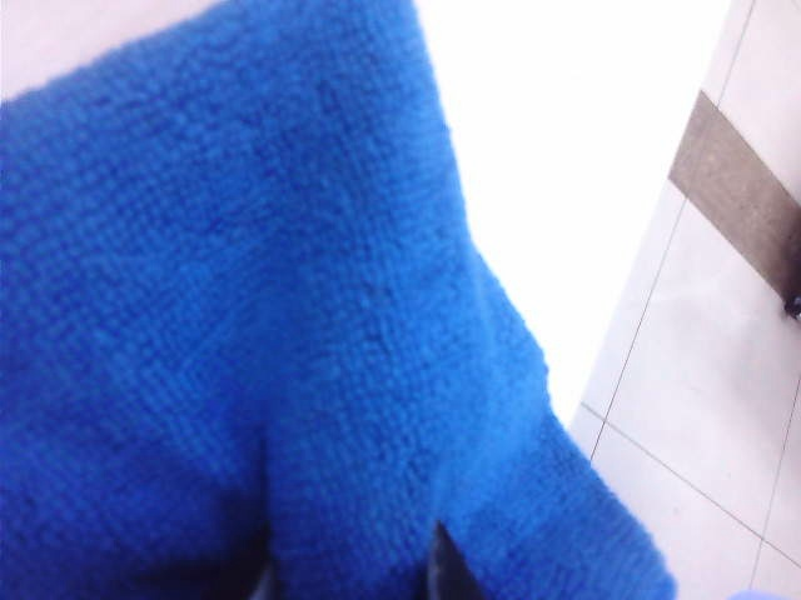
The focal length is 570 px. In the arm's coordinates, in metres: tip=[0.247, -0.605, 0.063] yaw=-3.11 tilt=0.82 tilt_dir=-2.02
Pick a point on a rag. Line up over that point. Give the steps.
Rag: at (252, 351)
Going straight down, the gripper lands at: (355, 528)
Gap right in the picture: about -0.020 m
Gap up in the picture: about 0.028 m
Picture right, in the arm's axes = (cos(yaw), sin(yaw)) = (cos(-3.11), sin(-3.11)) = (-1.000, -0.032)
Picture up, in the arm's axes = (-sin(yaw), cos(yaw)) = (0.032, -1.000)
Move = gap right * picture right + gap up * picture up = -0.020 * (-1.000, -0.032) + 0.028 * (0.032, -1.000) = (0.021, -0.027) m
New position = tip + move = (0.247, -0.605) + (0.021, -0.027) = (0.268, -0.632) m
Distance to move = sqrt(0.021^2 + (-0.027)^2) = 0.034 m
Lined up to begin with (within 0.02 m)? 0.034 >= 0.02, so no
